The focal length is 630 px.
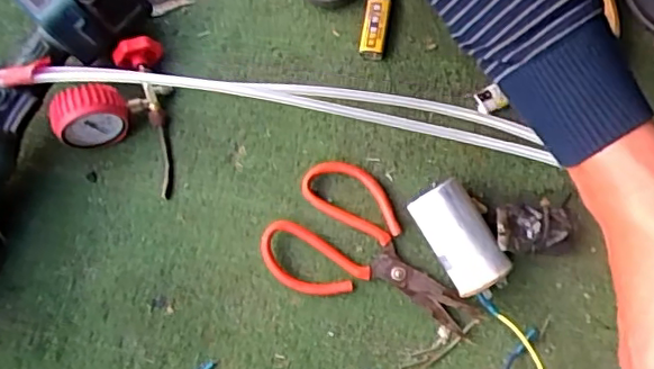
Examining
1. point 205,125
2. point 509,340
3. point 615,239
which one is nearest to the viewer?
point 615,239

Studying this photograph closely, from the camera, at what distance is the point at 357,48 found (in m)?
0.617

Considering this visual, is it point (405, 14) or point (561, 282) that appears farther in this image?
point (405, 14)

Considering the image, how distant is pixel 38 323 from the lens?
53.8 cm

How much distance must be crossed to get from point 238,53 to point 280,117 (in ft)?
0.293

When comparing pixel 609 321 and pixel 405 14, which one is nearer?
pixel 609 321

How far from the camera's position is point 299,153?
0.584 meters

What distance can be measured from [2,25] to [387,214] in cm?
46.0

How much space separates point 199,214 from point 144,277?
0.075 m

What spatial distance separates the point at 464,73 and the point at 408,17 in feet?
0.279

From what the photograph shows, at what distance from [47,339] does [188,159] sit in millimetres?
199

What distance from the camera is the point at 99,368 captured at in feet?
1.764

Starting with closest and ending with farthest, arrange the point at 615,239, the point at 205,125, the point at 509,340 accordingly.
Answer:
1. the point at 615,239
2. the point at 509,340
3. the point at 205,125

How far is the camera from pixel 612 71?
1.054 feet

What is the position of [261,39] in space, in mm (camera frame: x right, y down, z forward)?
(-67, -146, 633)

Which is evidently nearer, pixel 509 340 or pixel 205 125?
pixel 509 340

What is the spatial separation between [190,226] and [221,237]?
0.104 ft

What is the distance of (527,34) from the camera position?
1.066 ft

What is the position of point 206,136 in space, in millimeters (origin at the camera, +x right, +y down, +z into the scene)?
(-116, -46, 601)

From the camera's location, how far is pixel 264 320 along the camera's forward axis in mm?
553

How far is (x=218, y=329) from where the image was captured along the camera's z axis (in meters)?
0.554

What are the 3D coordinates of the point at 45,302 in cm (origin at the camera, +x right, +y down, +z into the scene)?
(-24.6, 10.3, 54.8)

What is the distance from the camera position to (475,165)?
1.879ft
